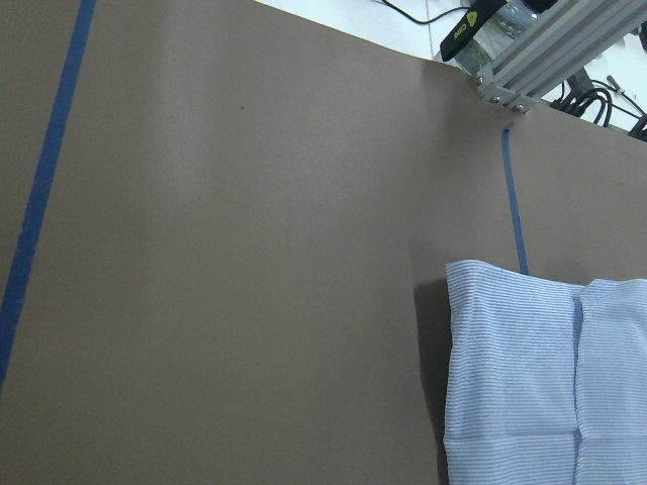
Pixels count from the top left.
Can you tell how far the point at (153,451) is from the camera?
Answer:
265 millimeters
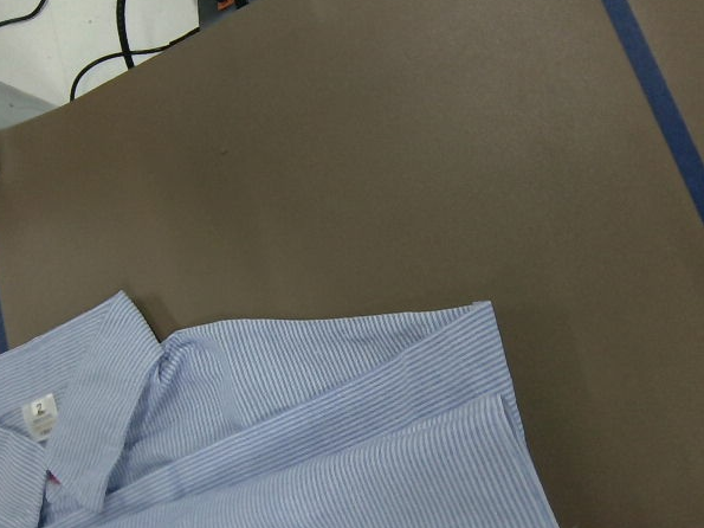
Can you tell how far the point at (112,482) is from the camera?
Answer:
313 millimeters
